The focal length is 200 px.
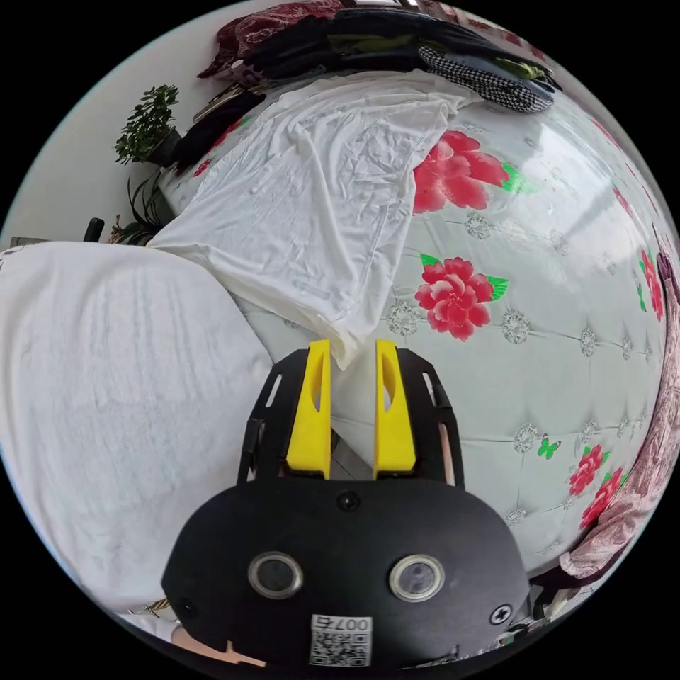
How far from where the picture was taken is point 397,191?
18.8 cm

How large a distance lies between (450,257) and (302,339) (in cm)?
18.1

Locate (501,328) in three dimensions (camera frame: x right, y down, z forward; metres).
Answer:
(0.156, -0.019, 0.155)

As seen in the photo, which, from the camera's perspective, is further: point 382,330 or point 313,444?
point 382,330

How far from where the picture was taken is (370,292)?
19.5 centimetres

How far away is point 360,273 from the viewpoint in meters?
0.199

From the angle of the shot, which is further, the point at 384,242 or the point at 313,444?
the point at 384,242

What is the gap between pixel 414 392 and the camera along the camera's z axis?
81 millimetres

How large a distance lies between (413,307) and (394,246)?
0.070m

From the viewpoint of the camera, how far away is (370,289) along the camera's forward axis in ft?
0.640

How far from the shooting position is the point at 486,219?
0.157m

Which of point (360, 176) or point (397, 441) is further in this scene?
point (360, 176)

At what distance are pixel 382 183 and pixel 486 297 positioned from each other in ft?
0.593

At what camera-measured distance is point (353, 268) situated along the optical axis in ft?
0.656

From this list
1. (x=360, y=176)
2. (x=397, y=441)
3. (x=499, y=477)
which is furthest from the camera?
(x=360, y=176)

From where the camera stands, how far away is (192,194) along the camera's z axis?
0.355 m

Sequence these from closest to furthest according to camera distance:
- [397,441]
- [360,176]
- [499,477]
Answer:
[397,441], [499,477], [360,176]

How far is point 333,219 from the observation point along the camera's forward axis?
0.210 meters

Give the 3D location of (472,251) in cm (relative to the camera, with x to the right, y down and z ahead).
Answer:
(13.5, -9.8, 16.4)

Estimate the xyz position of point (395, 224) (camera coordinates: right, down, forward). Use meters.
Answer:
(0.060, -0.134, 0.190)

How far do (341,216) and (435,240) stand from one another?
11.2 cm

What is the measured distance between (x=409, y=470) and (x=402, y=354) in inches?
2.31
